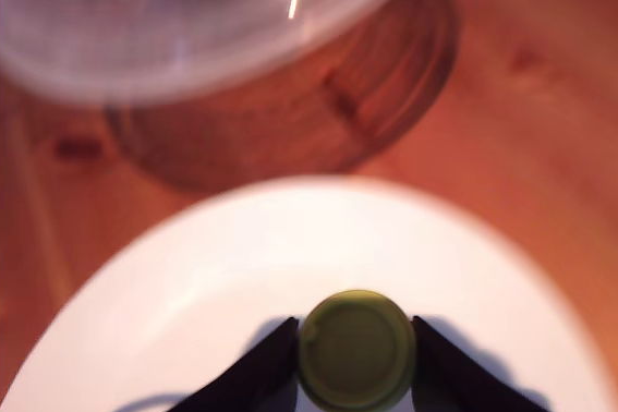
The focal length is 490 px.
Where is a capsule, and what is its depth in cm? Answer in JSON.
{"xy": [356, 352], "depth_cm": 11.7}
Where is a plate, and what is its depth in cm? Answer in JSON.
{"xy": [208, 291], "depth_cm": 19.2}
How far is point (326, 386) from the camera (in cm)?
11.5
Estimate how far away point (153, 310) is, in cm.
18.8
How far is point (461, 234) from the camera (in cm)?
18.3
